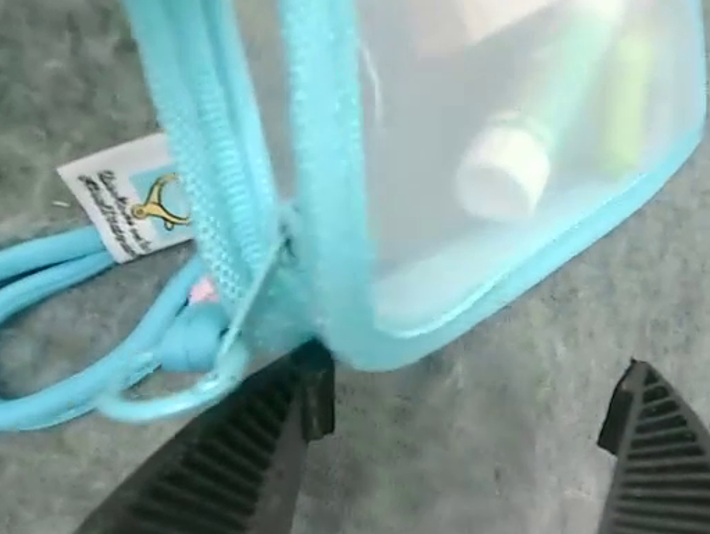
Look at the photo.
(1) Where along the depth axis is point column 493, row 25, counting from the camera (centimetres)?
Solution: 18.4 centimetres
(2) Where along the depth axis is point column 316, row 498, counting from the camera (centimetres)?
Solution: 17.3 centimetres
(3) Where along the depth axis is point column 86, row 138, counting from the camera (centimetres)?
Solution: 14.9 centimetres
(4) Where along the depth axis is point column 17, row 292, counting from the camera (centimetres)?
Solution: 14.1 centimetres
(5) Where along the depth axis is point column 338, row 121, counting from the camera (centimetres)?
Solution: 9.1 centimetres
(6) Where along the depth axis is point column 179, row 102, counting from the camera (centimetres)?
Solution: 9.5 centimetres
